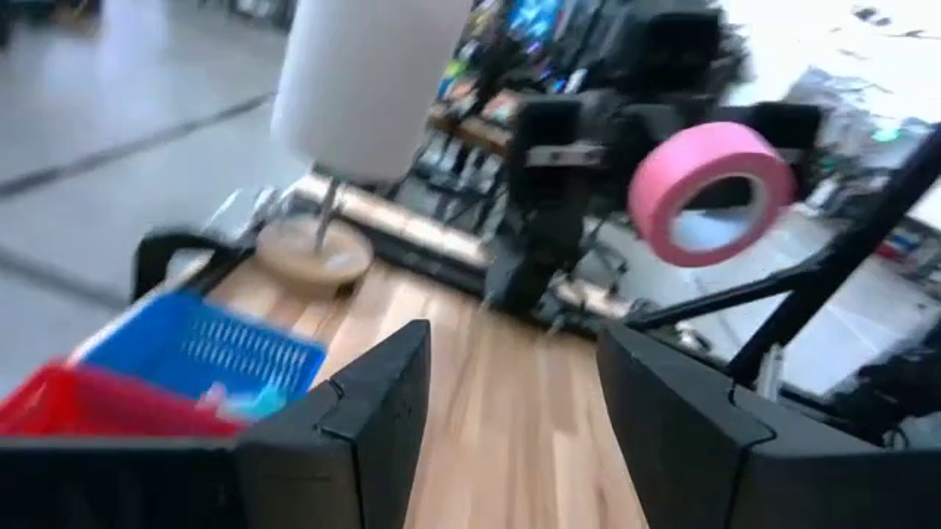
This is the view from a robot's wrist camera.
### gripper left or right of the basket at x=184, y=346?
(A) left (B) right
(B) right

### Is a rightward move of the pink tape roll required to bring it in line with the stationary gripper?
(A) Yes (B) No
(B) No

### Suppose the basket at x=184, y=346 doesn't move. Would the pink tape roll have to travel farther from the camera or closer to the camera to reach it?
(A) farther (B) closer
(A) farther

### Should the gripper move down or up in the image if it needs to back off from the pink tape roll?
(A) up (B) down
(B) down

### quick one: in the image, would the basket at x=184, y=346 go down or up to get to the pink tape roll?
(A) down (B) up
(B) up

